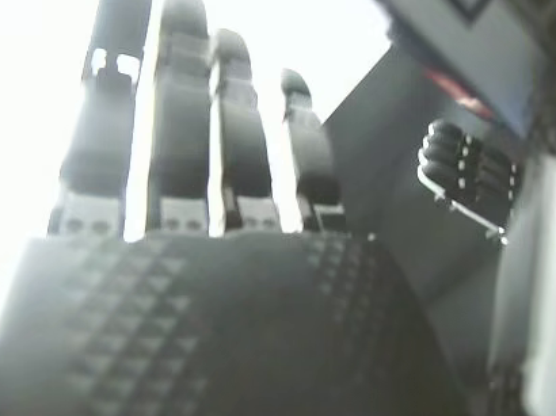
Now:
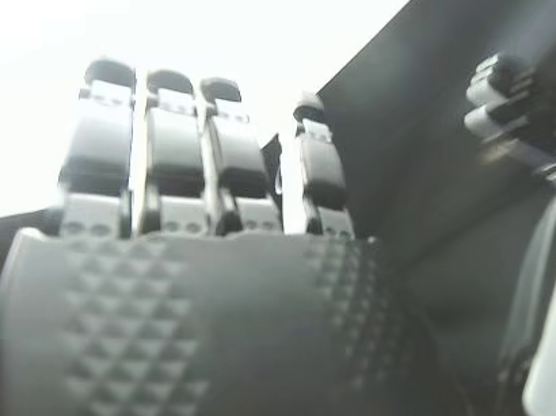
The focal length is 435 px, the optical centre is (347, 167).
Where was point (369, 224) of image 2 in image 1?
hidden
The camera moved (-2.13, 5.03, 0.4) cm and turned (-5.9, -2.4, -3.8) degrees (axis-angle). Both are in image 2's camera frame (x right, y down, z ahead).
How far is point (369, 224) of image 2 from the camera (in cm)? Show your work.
Match in image 1: hidden, so can't triangulate
Estimated depth ≈ 83.1 cm
